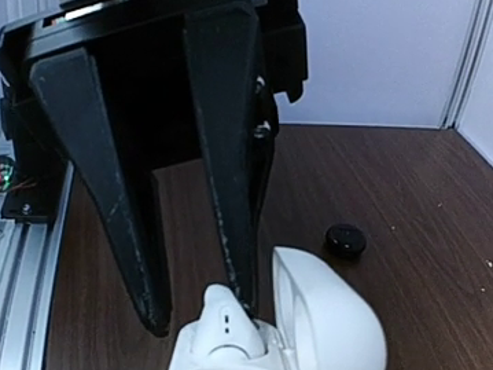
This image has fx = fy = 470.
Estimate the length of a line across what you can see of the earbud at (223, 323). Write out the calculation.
True span ≈ 1.3 cm
Opposite edges: (199, 318), (258, 332)
Span in the image = √((258 − 199)² + (332 − 318)²) = 61 px
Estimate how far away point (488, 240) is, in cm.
56.7
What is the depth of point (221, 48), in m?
0.120
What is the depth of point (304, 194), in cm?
62.1
